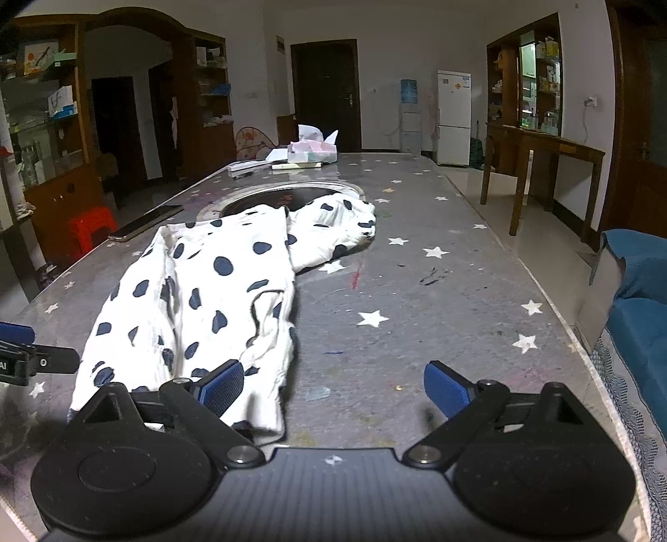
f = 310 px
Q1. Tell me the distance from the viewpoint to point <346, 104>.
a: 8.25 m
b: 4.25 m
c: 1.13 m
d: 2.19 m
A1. b

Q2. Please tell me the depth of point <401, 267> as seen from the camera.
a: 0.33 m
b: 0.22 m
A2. a

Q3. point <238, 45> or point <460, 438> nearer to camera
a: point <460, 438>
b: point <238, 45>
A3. a

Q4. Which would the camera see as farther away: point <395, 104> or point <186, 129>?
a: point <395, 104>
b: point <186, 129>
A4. a

